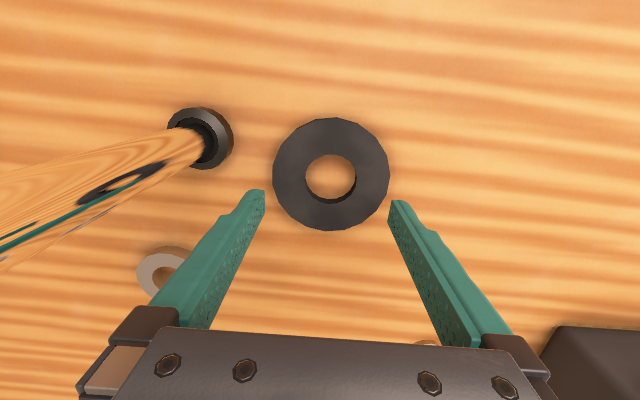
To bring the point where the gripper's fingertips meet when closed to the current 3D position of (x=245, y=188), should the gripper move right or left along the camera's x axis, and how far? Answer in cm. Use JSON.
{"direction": "left", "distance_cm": 6.5}

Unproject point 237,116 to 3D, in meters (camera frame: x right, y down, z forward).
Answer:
(-0.060, -0.061, 0.187)

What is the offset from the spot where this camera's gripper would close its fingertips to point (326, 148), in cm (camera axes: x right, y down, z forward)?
(0.0, -4.1, 1.8)

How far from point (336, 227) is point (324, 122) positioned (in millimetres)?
84

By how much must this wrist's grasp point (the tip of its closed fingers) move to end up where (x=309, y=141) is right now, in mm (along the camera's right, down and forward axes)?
(-12, -46, 16)

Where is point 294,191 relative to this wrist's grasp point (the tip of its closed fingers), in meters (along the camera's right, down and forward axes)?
(-0.024, -0.011, 0.031)

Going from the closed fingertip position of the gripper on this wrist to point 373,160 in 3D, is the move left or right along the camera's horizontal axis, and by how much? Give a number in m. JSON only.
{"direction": "right", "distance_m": 0.035}

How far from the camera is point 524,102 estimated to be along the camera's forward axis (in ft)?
0.59

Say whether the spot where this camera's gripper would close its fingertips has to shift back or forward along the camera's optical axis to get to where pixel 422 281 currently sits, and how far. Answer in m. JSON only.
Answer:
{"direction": "back", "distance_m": 0.058}

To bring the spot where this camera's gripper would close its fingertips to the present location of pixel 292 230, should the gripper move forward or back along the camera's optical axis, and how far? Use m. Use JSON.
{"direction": "forward", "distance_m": 0.057}

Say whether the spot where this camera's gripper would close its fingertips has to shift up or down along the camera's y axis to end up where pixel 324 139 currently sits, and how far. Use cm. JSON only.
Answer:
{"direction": "up", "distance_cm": 4.7}

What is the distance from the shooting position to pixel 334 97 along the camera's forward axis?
0.18 m

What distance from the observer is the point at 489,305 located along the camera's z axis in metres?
0.09

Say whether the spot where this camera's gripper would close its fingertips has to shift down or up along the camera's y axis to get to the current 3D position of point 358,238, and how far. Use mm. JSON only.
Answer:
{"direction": "down", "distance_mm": 30}

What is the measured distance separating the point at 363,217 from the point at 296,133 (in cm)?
8.4

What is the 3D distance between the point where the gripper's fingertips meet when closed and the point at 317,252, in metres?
0.08

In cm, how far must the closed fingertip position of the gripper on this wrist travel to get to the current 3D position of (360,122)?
6.8

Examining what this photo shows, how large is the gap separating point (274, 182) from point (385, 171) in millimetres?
84

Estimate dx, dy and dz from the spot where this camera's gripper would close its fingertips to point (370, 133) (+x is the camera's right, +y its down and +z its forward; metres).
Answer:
(0.031, -0.051, 0.013)

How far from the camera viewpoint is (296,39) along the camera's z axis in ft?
0.55
